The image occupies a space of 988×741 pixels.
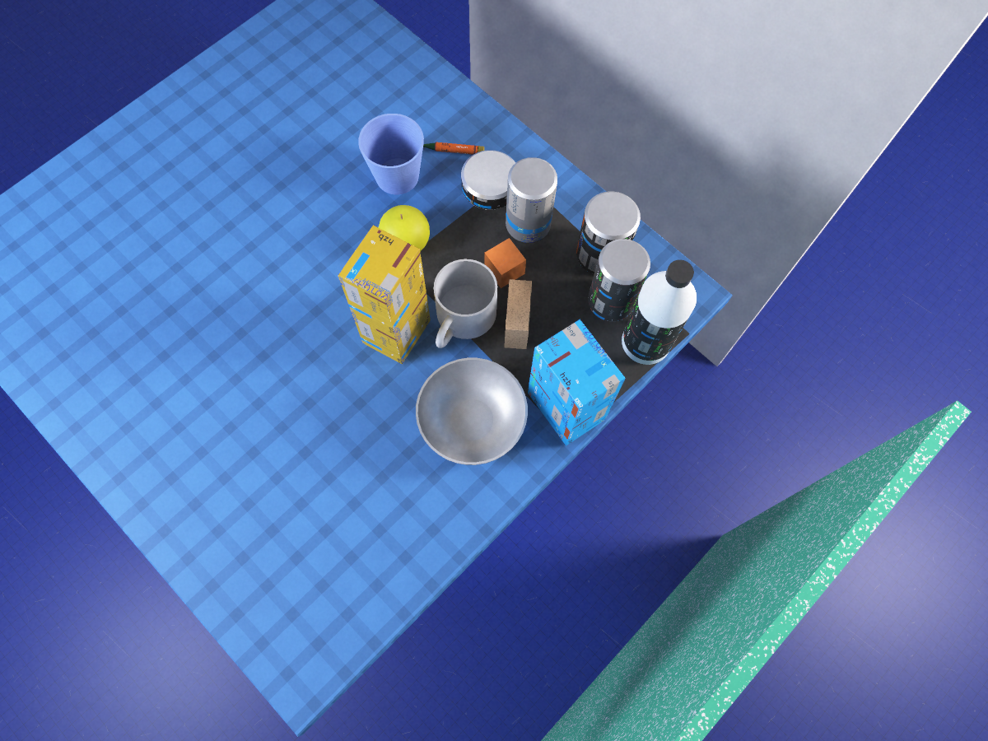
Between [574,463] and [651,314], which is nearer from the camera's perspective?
[651,314]

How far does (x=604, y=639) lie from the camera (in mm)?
1841

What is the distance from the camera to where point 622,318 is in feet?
3.70

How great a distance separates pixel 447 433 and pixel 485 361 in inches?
4.22

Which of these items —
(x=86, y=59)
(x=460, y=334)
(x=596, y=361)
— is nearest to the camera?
(x=596, y=361)

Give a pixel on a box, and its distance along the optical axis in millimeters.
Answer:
[573, 381], 928 millimeters

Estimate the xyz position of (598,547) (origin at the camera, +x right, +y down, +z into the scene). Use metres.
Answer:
(0.248, 0.418, 1.913)

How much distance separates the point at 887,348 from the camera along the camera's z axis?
2.10 m

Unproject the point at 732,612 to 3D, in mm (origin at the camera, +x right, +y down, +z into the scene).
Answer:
(326, 331, 1111)

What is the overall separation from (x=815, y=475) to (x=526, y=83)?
1.16 metres

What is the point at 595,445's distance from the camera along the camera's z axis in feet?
6.56

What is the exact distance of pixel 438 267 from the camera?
1161 mm

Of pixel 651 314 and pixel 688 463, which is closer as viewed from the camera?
pixel 651 314

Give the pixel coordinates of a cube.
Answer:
(505, 262)

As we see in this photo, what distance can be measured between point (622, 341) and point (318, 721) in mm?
1180

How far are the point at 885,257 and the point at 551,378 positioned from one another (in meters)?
1.62

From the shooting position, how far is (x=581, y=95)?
1.69m

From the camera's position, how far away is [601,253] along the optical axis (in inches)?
40.84

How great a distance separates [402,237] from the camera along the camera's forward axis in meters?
1.11
